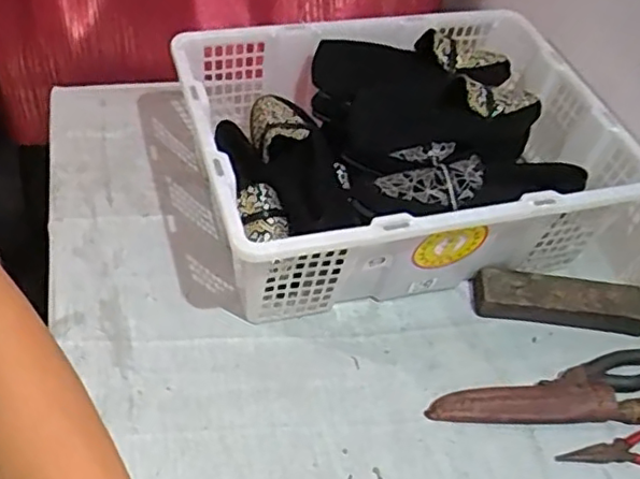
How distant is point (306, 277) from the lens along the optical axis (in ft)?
2.237

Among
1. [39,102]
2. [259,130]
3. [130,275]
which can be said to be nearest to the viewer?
[130,275]

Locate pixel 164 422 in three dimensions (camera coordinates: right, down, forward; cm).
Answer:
(-15.5, 18.2, 63.8)

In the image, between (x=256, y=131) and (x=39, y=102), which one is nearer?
(x=256, y=131)

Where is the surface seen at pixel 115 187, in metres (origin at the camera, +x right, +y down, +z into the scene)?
(-0.265, -0.068, 0.845)

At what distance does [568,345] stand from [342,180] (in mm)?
316

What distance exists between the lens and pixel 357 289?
74.7 cm

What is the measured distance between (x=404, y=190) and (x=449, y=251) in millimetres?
86

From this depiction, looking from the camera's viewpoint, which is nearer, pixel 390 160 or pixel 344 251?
pixel 344 251

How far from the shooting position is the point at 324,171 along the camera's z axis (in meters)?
0.801

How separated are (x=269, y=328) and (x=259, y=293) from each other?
0.052 meters

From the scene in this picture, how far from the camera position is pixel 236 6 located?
3.331ft

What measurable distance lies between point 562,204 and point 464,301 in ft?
0.553

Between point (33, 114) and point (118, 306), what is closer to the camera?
point (118, 306)

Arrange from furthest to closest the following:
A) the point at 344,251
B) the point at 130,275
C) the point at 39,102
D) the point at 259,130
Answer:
the point at 39,102 → the point at 259,130 → the point at 130,275 → the point at 344,251

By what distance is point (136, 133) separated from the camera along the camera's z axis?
2.963 feet

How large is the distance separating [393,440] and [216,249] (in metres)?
0.304

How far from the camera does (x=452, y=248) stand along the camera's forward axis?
0.717 meters

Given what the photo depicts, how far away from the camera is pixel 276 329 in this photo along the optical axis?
2.422ft

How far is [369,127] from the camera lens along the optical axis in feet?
2.741

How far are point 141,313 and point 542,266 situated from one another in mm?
475

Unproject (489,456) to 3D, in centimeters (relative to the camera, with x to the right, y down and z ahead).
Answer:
(16.9, 21.8, 66.8)

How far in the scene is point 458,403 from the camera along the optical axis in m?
0.689
